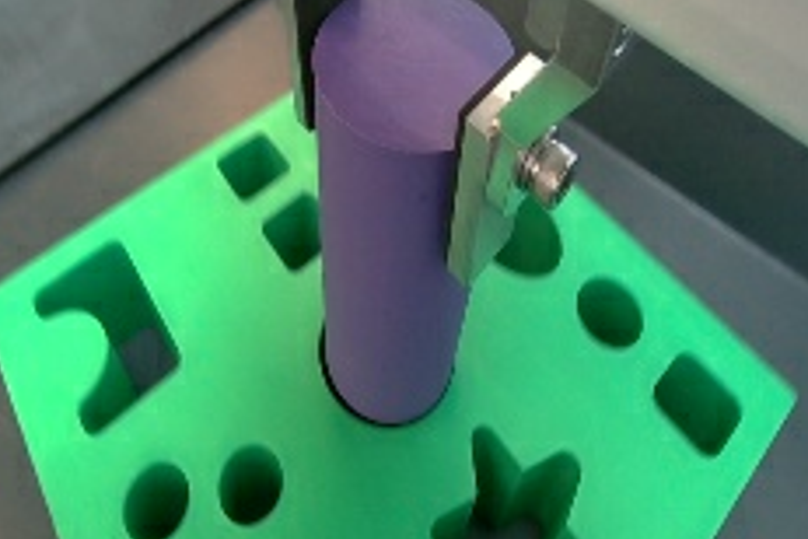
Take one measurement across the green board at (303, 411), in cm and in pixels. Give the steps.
Actual size ≈ 28.3 cm
Edge pixels: (19, 411), (788, 411)
Size in the image = 788 − 19 = 769 px
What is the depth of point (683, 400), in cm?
22.3
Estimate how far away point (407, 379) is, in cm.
17.9
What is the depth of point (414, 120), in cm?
12.5
